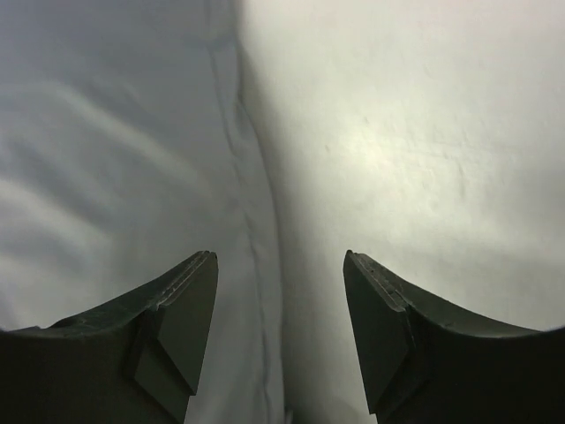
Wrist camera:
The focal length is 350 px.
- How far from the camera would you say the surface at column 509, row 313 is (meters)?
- Somewhere near 0.232 meters.
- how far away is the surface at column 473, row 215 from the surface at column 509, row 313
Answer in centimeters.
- Just about 6.9 centimeters.
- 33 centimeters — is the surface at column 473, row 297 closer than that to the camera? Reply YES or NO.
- YES.
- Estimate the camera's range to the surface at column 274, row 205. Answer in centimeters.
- Somewhere near 33.4 centimeters.
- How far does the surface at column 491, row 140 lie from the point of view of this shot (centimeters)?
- I'd say 23.3 centimeters.
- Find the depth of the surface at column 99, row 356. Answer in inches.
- Approximately 2.2 inches.
